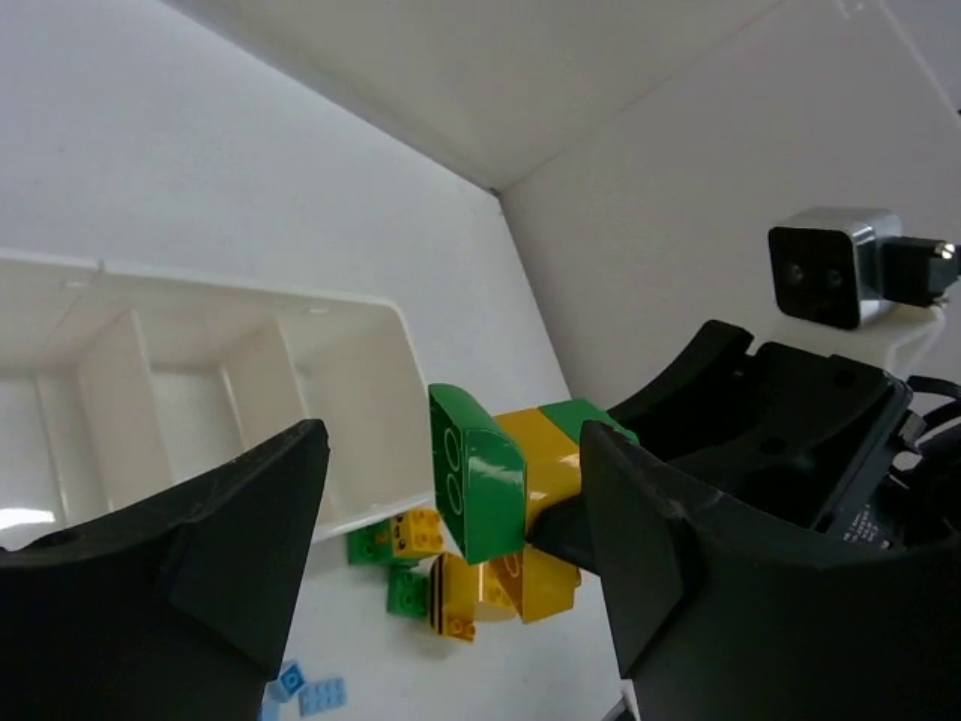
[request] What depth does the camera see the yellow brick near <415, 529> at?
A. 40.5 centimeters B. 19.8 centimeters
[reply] A
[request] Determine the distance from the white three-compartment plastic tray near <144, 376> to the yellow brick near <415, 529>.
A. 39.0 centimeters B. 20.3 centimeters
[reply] B
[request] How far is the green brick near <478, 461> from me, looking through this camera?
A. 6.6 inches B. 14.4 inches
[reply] A
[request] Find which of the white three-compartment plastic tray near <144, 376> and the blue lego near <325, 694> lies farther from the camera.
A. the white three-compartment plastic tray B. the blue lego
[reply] B
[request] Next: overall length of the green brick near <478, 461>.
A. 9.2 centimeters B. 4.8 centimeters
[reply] B
